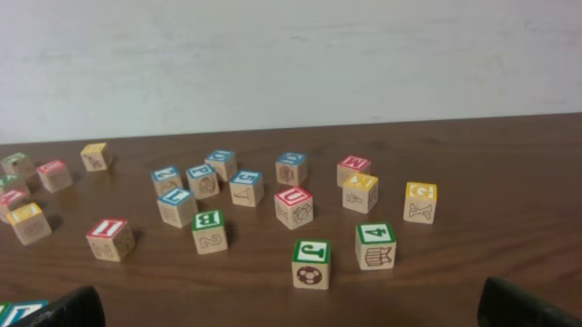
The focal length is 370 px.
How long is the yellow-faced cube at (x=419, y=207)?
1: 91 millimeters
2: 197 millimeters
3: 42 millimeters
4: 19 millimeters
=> 3
